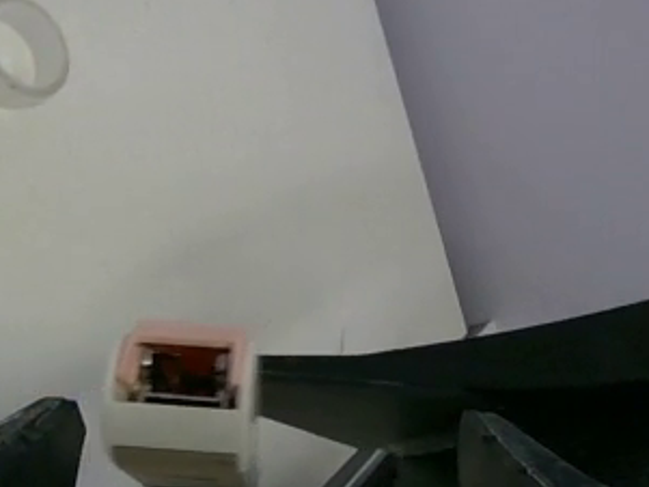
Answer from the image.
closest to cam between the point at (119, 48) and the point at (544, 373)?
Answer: the point at (544, 373)
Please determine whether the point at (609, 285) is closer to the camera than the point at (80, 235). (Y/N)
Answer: N
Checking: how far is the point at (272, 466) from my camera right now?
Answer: 0.518 m
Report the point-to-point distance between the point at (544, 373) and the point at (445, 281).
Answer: 0.612 m
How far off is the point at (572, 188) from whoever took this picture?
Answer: 0.781 m
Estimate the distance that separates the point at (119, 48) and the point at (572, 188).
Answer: 0.457 m
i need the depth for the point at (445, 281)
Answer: 0.800 m
